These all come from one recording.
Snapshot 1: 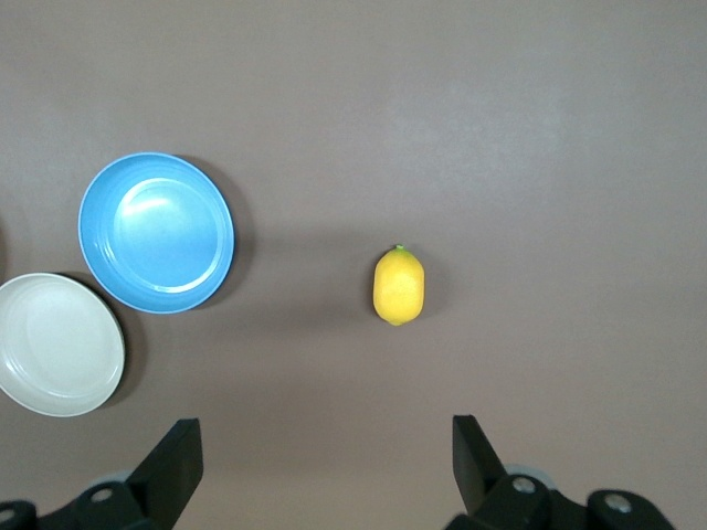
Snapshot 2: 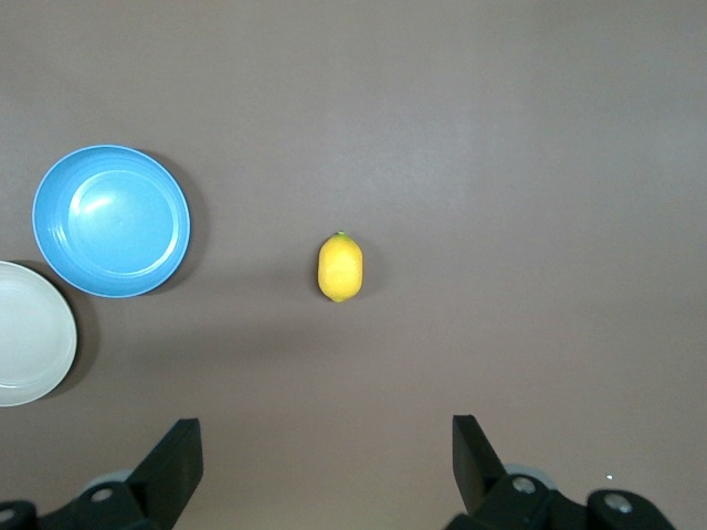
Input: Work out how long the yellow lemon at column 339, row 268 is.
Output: About 0.093 m.
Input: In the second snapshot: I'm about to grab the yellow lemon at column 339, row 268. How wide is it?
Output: About 0.058 m.
